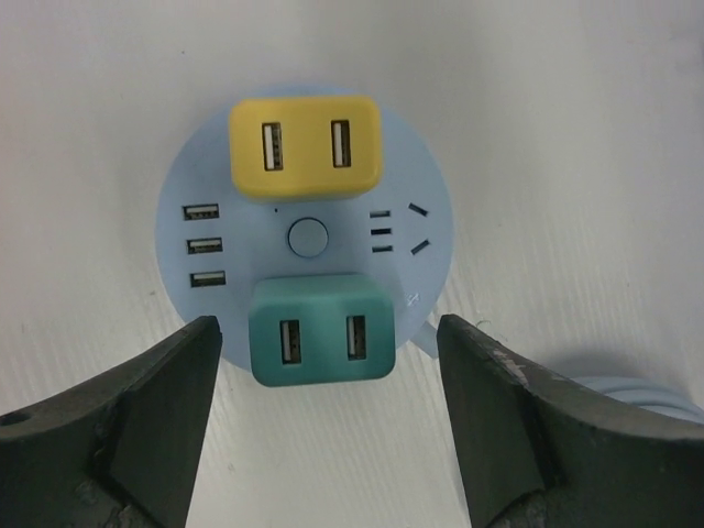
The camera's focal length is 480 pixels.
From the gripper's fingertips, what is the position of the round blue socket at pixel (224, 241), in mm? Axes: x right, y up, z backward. (-36, 27, -18)
